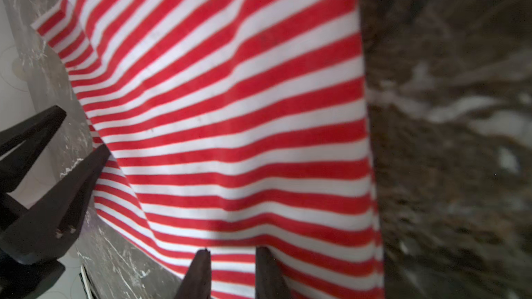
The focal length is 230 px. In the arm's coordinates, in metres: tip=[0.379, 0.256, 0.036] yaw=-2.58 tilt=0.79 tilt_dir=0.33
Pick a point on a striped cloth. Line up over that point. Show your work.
Striped cloth: at (199, 29)
Where the gripper would land: (244, 249)
Offset right in the picture ≈ -0.014 m
Offset up in the picture ≈ 0.083 m
Picture right, in the arm's axes = (cos(yaw), sin(yaw)) = (cos(-2.58), sin(-2.58)) = (-0.846, -0.533)
Picture up, in the arm's axes = (-sin(yaw), cos(yaw)) = (0.533, -0.846)
Move = offset right · picture right + offset up · picture up = -0.014 · (-0.846, -0.533) + 0.083 · (0.533, -0.846) = (0.056, -0.063) m
Target = tip + move = (0.379, 0.256) + (0.056, -0.063) = (0.435, 0.193) m
Distance to move = √(0.056² + (-0.063)²) = 0.084 m
Lined up already (within 0.02 m)? 0.084 ≥ 0.02, so no
